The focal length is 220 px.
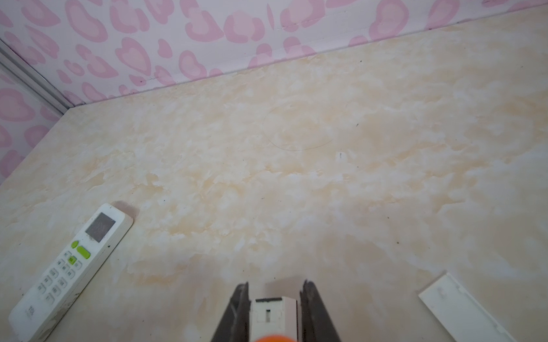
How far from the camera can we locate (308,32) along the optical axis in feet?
1.283

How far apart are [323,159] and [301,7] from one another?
265 mm

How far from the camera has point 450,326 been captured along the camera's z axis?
14.9cm

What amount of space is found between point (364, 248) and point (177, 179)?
24.6 centimetres

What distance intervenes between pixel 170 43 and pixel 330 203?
0.433 m

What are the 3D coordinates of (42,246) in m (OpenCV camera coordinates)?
(-0.321, 0.098, 0.301)

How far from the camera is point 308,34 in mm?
395

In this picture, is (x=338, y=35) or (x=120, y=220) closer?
(x=120, y=220)

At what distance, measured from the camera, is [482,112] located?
23.3 centimetres

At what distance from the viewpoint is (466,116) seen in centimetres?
23.6

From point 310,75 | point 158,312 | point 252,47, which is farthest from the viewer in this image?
point 252,47

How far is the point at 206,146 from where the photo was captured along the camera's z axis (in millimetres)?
325

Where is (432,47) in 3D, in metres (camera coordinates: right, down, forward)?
(0.225, -0.165, 0.312)

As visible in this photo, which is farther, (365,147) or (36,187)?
(36,187)

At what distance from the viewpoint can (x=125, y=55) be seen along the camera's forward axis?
0.468 m

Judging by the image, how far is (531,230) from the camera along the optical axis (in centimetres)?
16.7

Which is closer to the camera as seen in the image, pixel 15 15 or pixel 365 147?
pixel 365 147

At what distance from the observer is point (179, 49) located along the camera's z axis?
0.442 meters

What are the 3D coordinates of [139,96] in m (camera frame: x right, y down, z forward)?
(-0.294, -0.153, 0.478)

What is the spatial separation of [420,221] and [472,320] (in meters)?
0.069

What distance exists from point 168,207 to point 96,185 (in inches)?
6.37

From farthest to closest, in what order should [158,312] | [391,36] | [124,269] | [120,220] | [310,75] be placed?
[391,36], [310,75], [120,220], [124,269], [158,312]

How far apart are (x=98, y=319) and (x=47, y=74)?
1.977 feet
